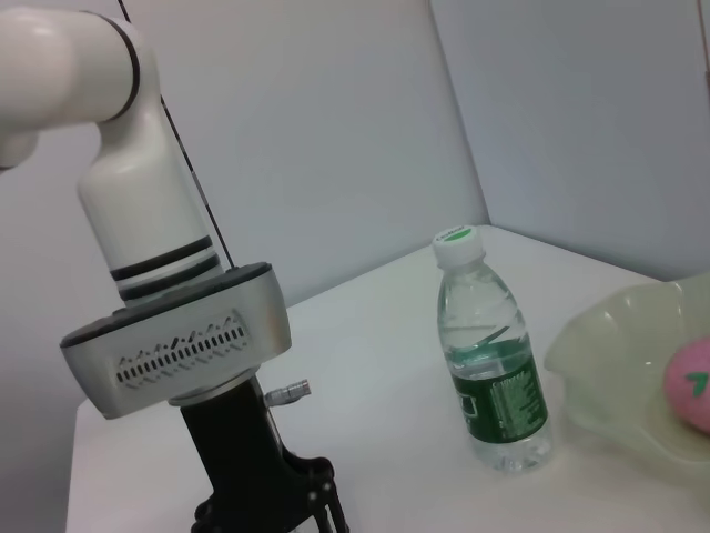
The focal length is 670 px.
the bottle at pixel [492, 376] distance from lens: 0.456 m
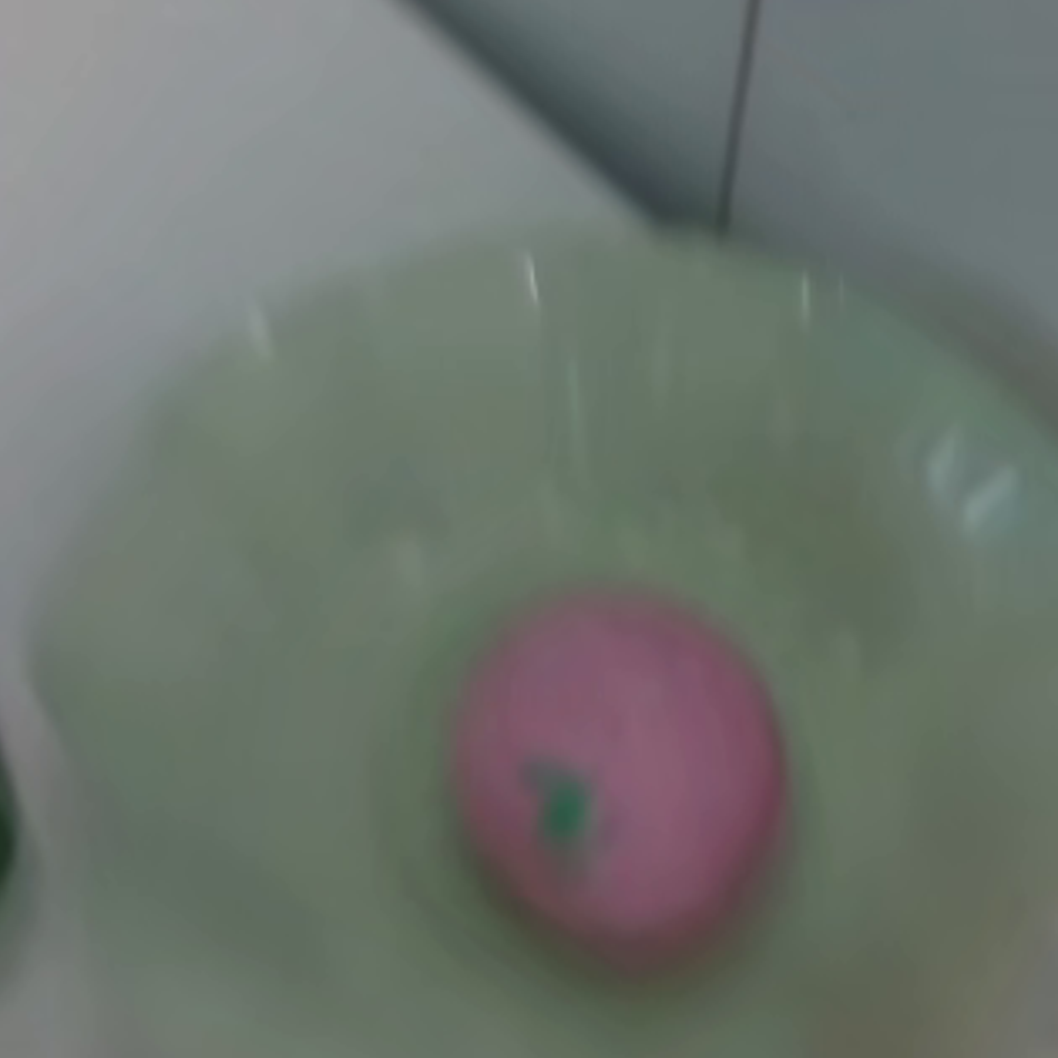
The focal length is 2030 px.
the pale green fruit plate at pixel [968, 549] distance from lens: 0.432 m
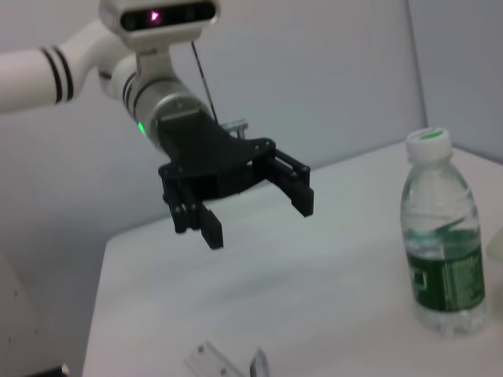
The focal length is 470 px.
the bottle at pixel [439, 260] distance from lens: 0.383 m
